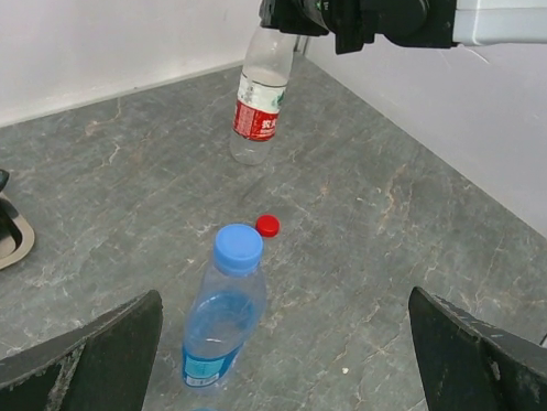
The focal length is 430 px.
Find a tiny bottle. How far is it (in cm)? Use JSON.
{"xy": [270, 52], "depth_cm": 53.3}
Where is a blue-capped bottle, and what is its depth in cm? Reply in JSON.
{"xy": [229, 306], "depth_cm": 30.9}
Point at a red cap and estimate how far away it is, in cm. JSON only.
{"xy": [267, 224], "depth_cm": 58.6}
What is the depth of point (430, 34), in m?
0.35
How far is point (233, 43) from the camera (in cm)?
84.0
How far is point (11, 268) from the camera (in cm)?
47.0
